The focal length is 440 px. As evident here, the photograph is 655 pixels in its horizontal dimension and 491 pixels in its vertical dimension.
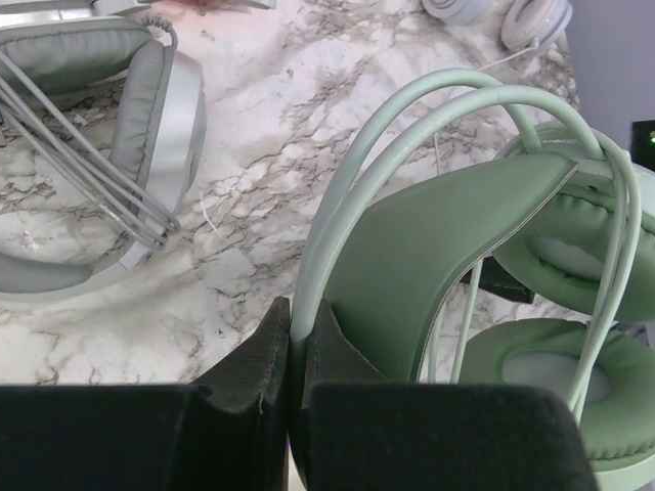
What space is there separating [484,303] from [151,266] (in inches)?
14.88

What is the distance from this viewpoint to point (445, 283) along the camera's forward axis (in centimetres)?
12.0

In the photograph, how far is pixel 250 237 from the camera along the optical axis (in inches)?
15.38

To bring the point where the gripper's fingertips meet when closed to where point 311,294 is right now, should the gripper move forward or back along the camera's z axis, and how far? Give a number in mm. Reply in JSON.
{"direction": "back", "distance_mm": 36}

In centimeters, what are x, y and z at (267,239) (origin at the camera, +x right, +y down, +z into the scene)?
(-5.4, -0.5, 39.9)

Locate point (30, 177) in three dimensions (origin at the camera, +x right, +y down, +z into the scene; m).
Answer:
(-0.211, -0.048, 0.311)

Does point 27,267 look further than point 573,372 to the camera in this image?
Yes

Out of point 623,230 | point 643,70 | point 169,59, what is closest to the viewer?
point 623,230

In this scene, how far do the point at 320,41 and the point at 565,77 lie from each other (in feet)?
1.315

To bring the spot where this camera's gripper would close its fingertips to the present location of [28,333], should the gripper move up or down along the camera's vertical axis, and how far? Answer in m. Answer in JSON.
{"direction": "down", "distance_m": 0.042}

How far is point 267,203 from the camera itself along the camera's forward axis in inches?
15.75

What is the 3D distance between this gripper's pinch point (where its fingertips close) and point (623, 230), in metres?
0.130

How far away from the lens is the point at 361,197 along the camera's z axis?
114 mm

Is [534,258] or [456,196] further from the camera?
[534,258]

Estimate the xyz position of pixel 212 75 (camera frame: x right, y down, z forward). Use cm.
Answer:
(-9.9, -14.6, 38.0)

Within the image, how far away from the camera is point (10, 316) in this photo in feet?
0.993

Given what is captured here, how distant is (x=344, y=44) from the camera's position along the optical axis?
0.447m

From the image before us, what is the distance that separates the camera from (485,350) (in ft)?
0.792

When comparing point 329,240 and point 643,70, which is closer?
point 329,240

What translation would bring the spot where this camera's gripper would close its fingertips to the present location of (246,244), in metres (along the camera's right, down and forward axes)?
(-0.063, -0.021, 0.239)

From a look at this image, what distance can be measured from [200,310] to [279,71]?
0.229 meters

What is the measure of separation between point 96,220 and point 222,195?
0.327 feet

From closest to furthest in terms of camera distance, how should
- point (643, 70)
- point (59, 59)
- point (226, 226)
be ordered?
point (59, 59), point (226, 226), point (643, 70)

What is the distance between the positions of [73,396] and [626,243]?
194 mm

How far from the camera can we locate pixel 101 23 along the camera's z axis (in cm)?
25.5

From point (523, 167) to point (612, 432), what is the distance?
0.122 meters

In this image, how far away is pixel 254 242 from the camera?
0.393 m
